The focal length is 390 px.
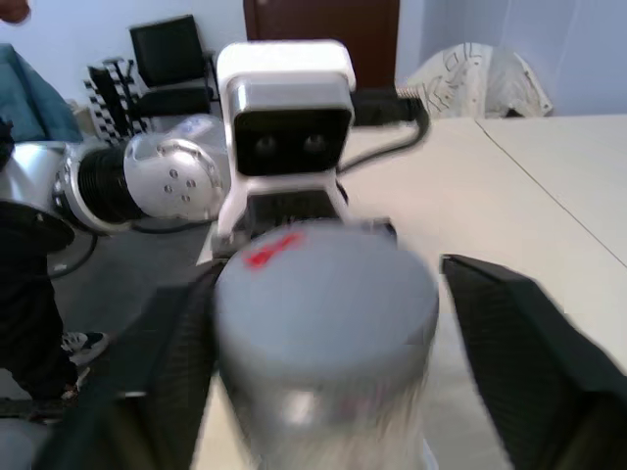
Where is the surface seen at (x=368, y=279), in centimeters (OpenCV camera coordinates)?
(1.3, 1.0, 8.5)

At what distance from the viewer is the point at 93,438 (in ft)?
0.18

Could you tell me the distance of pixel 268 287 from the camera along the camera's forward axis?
0.08 m

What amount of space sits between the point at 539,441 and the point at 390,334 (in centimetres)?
3.2

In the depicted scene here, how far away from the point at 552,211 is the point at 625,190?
0.12 metres

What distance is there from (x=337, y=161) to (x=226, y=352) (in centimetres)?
10.7

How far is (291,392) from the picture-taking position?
0.07 metres

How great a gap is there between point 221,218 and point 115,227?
185 millimetres

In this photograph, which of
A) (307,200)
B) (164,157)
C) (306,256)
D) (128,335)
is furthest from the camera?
(164,157)

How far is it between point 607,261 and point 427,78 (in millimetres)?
1083

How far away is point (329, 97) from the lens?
13.6cm

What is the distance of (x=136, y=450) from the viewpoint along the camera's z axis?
0.205 feet

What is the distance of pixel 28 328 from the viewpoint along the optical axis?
858 millimetres

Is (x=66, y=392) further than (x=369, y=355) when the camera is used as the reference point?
Yes

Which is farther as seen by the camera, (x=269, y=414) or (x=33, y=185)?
(x=33, y=185)

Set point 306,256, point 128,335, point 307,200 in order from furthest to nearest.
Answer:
point 307,200, point 306,256, point 128,335

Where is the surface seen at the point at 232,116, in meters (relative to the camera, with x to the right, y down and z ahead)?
(-0.026, -0.041, 0.136)

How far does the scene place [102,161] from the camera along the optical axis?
10.90 inches

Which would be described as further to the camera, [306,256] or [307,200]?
[307,200]

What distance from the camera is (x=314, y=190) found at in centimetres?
16.8

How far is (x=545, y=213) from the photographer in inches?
16.97

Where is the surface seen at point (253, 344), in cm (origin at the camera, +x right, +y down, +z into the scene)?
(-1.0, 2.1, 7.4)

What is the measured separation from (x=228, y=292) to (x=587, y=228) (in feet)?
1.47
